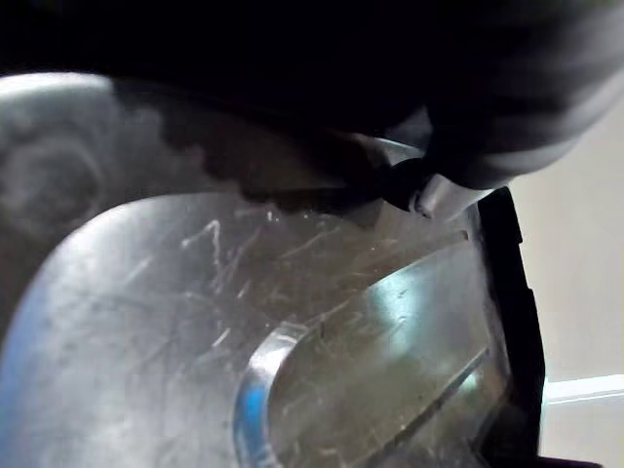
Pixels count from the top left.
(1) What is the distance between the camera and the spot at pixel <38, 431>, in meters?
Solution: Its depth is about 0.046 meters.
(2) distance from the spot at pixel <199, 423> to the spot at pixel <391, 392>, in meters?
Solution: Around 0.066 meters, point to point.
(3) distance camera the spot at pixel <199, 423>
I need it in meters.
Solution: That's 0.062 meters.
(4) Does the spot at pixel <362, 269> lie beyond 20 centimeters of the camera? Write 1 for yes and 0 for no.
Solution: 0
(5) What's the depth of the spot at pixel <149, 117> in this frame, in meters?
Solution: Depth: 0.060 meters.
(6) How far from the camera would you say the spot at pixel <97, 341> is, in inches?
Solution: It's about 2.0 inches away.
